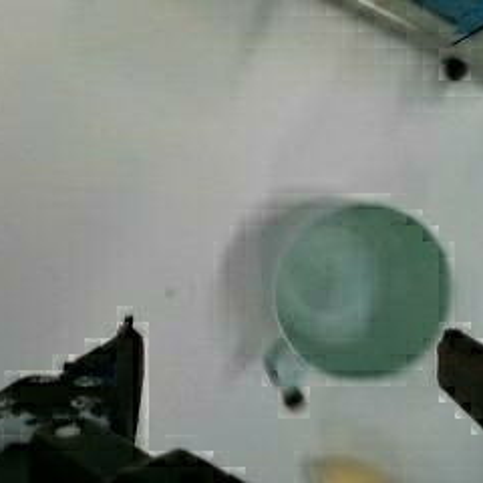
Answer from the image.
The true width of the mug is 124 mm.
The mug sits 448 mm from the camera.
